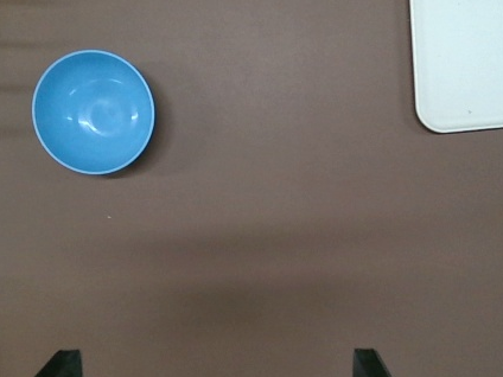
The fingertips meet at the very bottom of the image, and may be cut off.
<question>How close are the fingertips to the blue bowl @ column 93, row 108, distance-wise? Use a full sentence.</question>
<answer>From the fingertips, the distance to the blue bowl comes to 43.7 centimetres.</answer>
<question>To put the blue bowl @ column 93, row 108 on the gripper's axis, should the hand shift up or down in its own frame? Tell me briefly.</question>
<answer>It's up in the gripper's frame.</answer>
